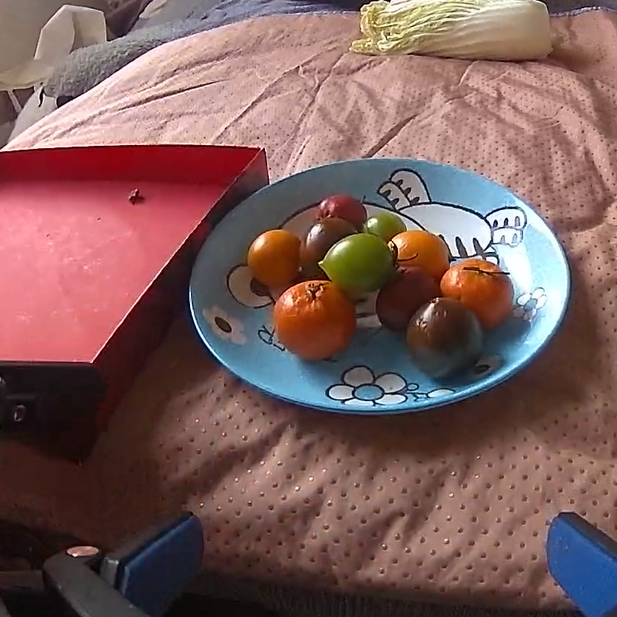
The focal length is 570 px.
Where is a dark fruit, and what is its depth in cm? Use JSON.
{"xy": [443, 332], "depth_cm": 25.6}
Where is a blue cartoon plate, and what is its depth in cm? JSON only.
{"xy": [476, 214], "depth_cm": 34.2}
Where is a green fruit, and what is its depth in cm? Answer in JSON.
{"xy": [358, 263], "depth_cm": 27.1}
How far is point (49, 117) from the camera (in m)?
0.511
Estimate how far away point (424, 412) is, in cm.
25.4
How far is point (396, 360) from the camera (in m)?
0.287
